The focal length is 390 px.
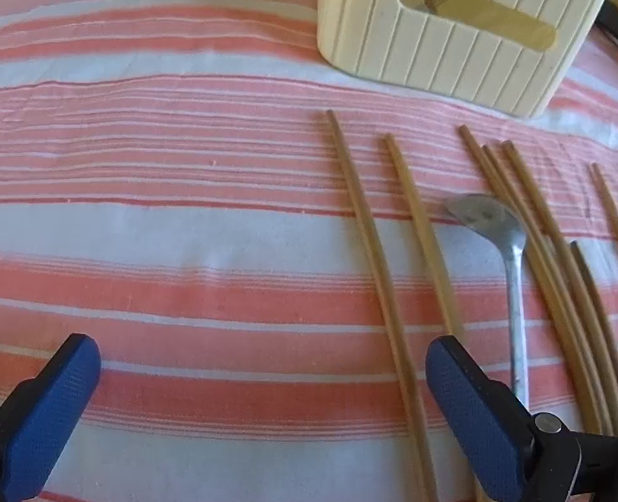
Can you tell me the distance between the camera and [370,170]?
0.546 feet

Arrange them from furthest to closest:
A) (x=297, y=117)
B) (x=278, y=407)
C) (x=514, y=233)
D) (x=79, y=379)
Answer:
(x=297, y=117), (x=514, y=233), (x=278, y=407), (x=79, y=379)

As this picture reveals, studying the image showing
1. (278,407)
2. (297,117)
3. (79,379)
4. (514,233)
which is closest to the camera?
(79,379)

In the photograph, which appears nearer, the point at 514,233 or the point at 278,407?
the point at 278,407

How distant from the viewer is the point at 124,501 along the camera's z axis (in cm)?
8.8

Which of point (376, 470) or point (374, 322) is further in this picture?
point (374, 322)

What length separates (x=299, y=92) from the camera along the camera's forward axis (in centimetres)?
18.7

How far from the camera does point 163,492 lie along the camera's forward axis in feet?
0.301

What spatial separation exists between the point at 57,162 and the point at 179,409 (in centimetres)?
11.6

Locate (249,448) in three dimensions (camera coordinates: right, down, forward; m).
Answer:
(-0.016, 0.058, 0.104)

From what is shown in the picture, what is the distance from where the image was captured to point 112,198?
138 millimetres

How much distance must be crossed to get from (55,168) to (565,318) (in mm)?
226

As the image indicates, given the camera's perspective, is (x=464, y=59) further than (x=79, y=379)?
Yes

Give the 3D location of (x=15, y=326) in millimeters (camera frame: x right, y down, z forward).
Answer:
(-98, 28, 105)

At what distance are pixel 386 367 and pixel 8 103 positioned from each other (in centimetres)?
22.0

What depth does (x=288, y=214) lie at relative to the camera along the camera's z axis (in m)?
0.148

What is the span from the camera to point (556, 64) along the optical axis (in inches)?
7.04

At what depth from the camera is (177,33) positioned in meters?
0.201

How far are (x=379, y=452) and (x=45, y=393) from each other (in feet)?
0.311

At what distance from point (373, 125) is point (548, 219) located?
100mm

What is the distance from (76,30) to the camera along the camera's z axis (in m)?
0.193

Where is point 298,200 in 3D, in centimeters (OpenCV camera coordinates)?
(-0.4, -1.9, 15.2)

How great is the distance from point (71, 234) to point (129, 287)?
0.034m
